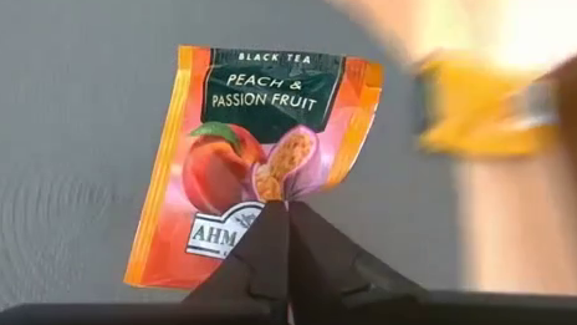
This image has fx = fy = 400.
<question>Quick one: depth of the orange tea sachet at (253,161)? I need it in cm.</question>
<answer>Looks like 11.9 cm.</answer>
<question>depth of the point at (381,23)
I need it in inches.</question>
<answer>Roughly 10.6 in.</answer>
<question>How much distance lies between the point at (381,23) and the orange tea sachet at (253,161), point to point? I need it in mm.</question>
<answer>I'd say 190 mm.</answer>
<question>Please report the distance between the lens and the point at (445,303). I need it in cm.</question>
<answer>It's about 4.0 cm away.</answer>
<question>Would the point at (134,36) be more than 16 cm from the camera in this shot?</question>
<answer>yes</answer>
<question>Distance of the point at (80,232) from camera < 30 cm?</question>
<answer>yes</answer>
